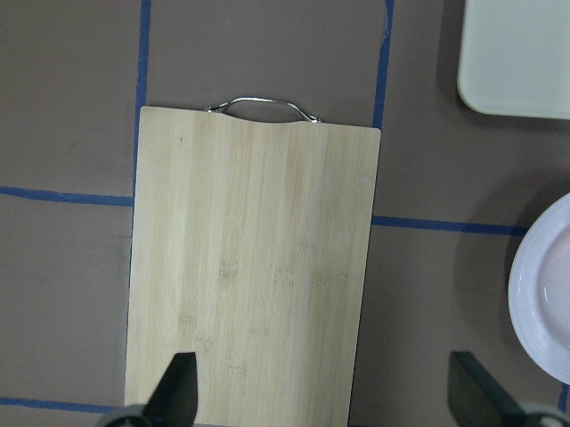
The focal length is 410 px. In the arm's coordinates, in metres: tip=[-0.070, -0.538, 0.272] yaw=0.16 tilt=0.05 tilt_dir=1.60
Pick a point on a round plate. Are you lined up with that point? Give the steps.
Round plate: pixel (539, 280)
Where the gripper would land: (299, 254)
Gap right in the picture ≈ 0.241 m
Gap up in the picture ≈ -0.030 m
Picture right, in the arm's axes = (cos(yaw), sin(yaw)) = (cos(0.16), sin(0.16)) = (0.987, 0.159)
Picture up, in the arm's axes = (-sin(yaw), cos(yaw)) = (-0.159, 0.987)
Move = gap right × picture right + gap up × picture up = 0.241 × (0.987, 0.159) + (-0.030) × (-0.159, 0.987) = (0.243, 0.009) m
New position = tip + move = (-0.070, -0.538) + (0.243, 0.009) = (0.173, -0.529) m
Length of the move = √(0.243² + 0.009²) = 0.243 m
Lined up (within 0.02 m)? 0.243 ≥ 0.02, so no
